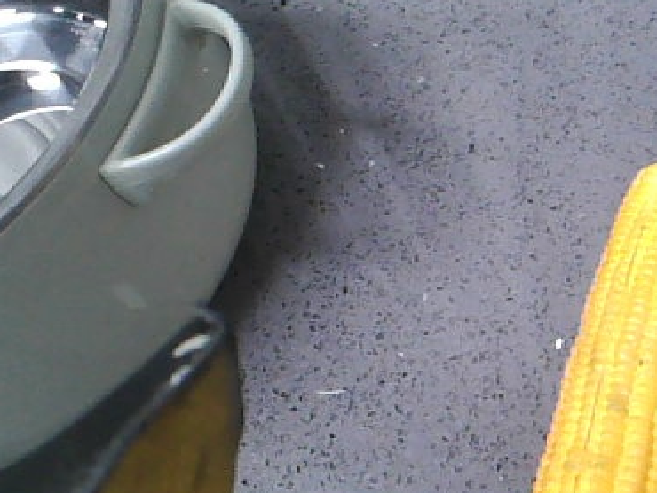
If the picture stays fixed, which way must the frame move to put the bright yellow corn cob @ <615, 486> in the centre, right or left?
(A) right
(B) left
(A) right
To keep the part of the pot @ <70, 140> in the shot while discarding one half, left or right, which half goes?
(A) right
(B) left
(A) right
